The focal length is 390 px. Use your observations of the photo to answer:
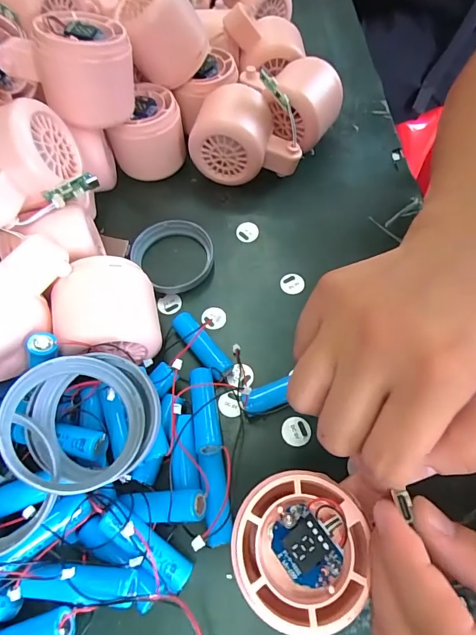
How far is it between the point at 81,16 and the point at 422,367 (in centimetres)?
29.4

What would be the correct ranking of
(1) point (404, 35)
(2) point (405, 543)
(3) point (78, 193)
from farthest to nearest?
(1) point (404, 35) > (3) point (78, 193) > (2) point (405, 543)

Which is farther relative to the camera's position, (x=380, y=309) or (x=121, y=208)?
(x=121, y=208)

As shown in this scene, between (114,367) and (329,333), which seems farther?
(114,367)

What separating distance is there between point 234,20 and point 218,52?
0.082 ft

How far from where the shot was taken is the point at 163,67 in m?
0.292

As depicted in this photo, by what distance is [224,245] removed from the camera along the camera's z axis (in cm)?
29.1

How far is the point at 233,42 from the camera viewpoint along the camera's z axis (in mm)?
323

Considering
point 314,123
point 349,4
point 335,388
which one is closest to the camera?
point 335,388

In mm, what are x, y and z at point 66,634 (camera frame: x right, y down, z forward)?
(-72, 133, 162)

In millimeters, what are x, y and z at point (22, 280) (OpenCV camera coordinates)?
(-117, -20, 210)

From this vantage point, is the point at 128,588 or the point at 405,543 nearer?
the point at 405,543

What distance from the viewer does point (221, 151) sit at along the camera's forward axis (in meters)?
0.289

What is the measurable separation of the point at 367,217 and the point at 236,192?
0.104 meters

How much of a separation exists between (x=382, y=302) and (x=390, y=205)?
0.613 feet

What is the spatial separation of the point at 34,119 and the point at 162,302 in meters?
0.131

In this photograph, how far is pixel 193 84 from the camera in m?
0.302

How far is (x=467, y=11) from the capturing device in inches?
22.04

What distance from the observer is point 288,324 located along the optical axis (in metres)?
0.257

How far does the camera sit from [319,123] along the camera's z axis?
0.305 metres

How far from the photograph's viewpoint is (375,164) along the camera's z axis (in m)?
0.326

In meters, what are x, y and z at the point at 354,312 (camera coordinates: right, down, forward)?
(0.044, -0.002, 0.145)
